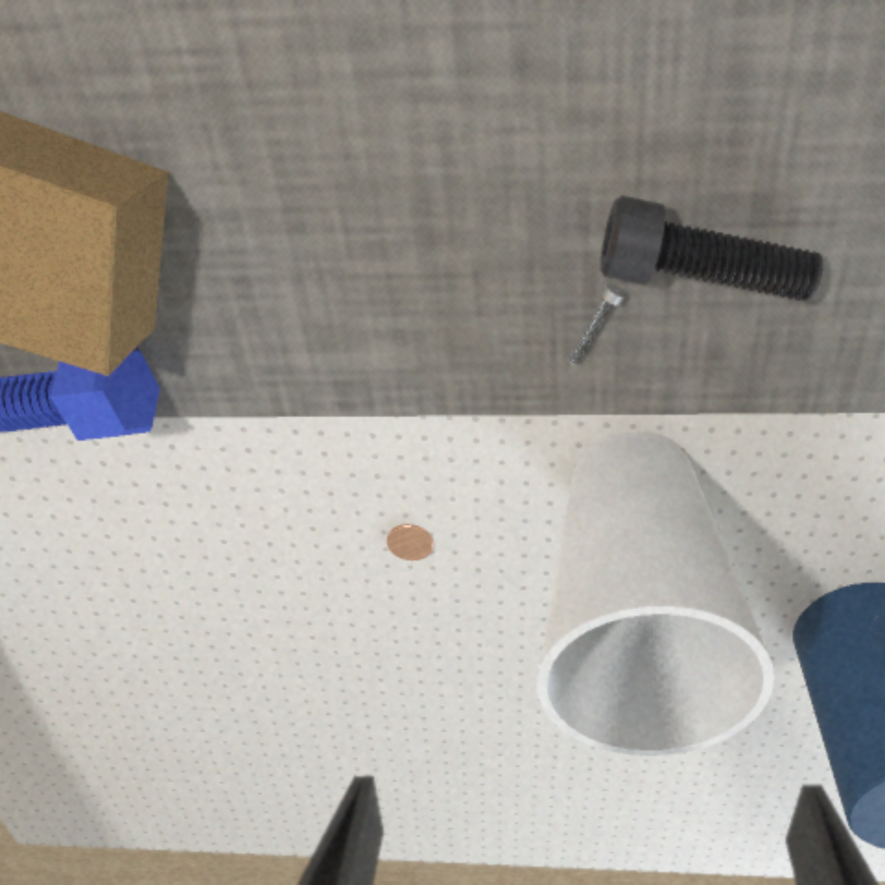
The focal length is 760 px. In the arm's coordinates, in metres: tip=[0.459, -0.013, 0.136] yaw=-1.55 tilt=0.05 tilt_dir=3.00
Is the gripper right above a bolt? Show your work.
Bolt: pixel (596, 321)
Where the gripper would land: (578, 325)
Gap right in the image ≈ 0.006 m
Gap up in the image ≈ 0.005 m
Image right, in the arm's axes = (cos(yaw), sin(yaw)) = (cos(-1.55), sin(-1.55)) = (0.021, -1.000)
Image up, in the arm's axes = (-sin(yaw), cos(yaw)) = (1.000, 0.021)
Move = gap right × image right + gap up × image up = 0.006 × (0.021, -1.000) + 0.005 × (1.000, 0.021) = (0.005, -0.006) m
New position = tip + move = (0.459, -0.013) + (0.005, -0.006) = (0.464, -0.019) m
Distance to move = √(0.005² + (-0.006)²) = 0.008 m
Lined up (within 0.02 m)? 0.008 < 0.02, so yes
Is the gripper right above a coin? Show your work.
Coin: pixel (410, 542)
Where the gripper would land: (578, 325)
Gap right in the image ≈ -0.068 m
Gap up in the image ≈ -0.106 m
Image right, in the arm's axes = (cos(yaw), sin(yaw)) = (cos(-1.55), sin(-1.55)) = (0.021, -1.000)
Image up, in the arm's axes = (-sin(yaw), cos(yaw)) = (1.000, 0.021)
Move = gap right × image right + gap up × image up = -0.068 × (0.021, -1.000) + (-0.106) × (1.000, 0.021) = (-0.107, 0.066) m
New position = tip + move = (0.459, -0.013) + (-0.107, 0.066) = (0.352, 0.053) m
Distance to move = √((-0.107)² + 0.066²) = 0.126 m
Lined up (within 0.02 m)? 0.126 ≥ 0.02, so no
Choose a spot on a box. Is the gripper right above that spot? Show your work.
Box: pixel (58, 242)
Where the gripper would land: (578, 325)
Gap right in the image ≈ -0.149 m
Gap up in the image ≈ 0.039 m
Image right, in the arm's axes = (cos(yaw), sin(yaw)) = (cos(-1.55), sin(-1.55)) = (0.021, -1.000)
Image up, in the arm's axes = (-sin(yaw), cos(yaw)) = (1.000, 0.021)
Move = gap right × image right + gap up × image up = -0.149 × (0.021, -1.000) + 0.039 × (1.000, 0.021) = (0.036, 0.150) m
New position = tip + move = (0.459, -0.013) + (0.036, 0.150) = (0.495, 0.137) m
Distance to move = √(0.036² + 0.150²) = 0.154 m
Lined up (within 0.02 m)? 0.154 ≥ 0.02, so no
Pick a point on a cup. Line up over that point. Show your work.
Cup: pixel (640, 566)
Where the gripper would land: (578, 325)
Gap right in the image ≈ 0.019 m
Gap up in the image ≈ -0.036 m
Image right, in the arm's axes = (cos(yaw), sin(yaw)) = (cos(-1.55), sin(-1.55)) = (0.021, -1.000)
Image up, in the arm's axes = (-sin(yaw), cos(yaw)) = (1.000, 0.021)
Move = gap right × image right + gap up × image up = 0.019 × (0.021, -1.000) + (-0.036) × (1.000, 0.021) = (-0.036, -0.020) m
New position = tip + move = (0.459, -0.013) + (-0.036, -0.020) = (0.423, -0.033) m
Distance to move = √((-0.036)² + (-0.020)²) = 0.041 m
Lined up already (within 0.02 m)? 0.041 ≥ 0.02, so no
